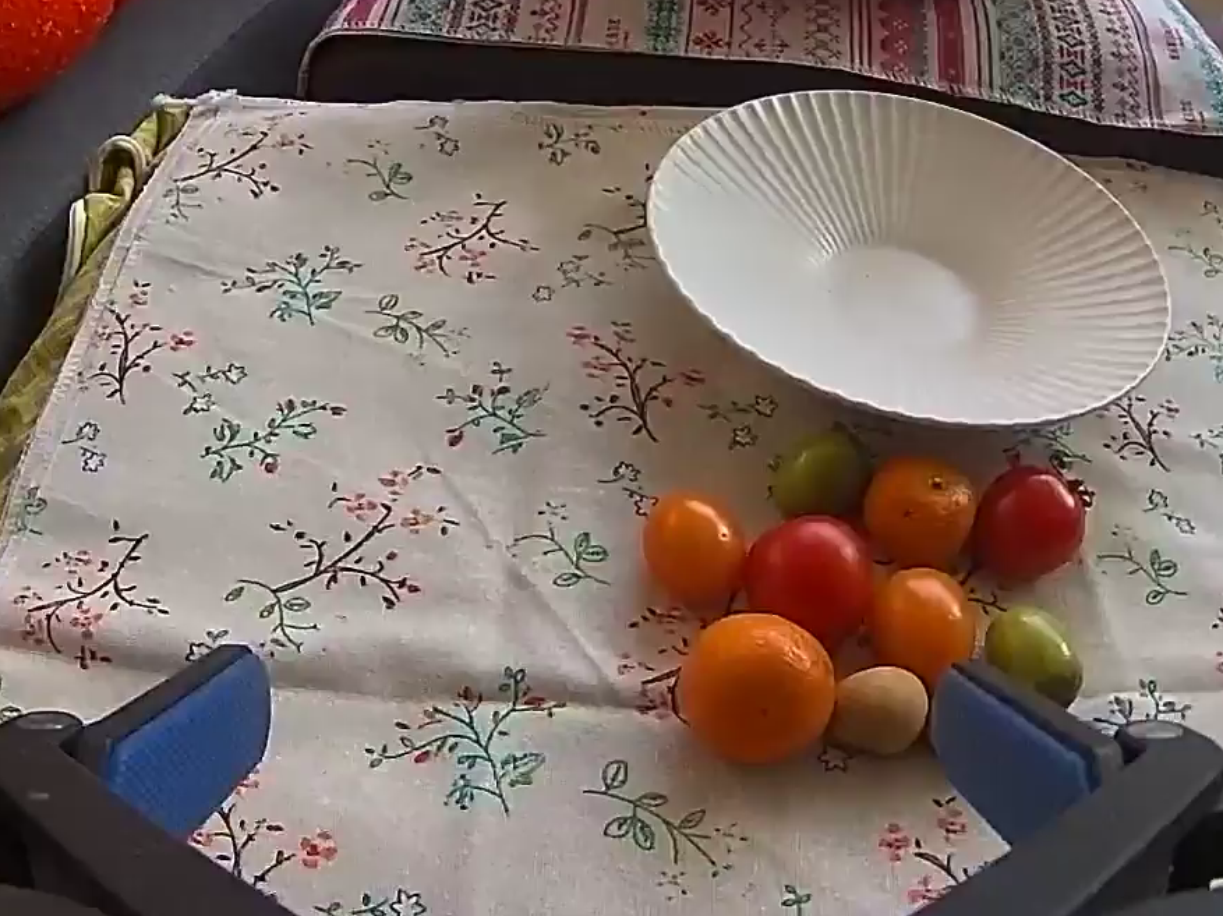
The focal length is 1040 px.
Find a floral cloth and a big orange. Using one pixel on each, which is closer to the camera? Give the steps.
Floral cloth: at (381, 391), depth ≈ 38.7 cm
Big orange: at (753, 679), depth ≈ 27.1 cm
Compare the depths: 27.1 < 38.7
Closer to the camera: big orange
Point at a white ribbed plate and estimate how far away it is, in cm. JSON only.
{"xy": [908, 258], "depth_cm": 43.8}
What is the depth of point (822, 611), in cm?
29.9
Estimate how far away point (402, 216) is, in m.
0.455
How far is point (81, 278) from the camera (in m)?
0.410
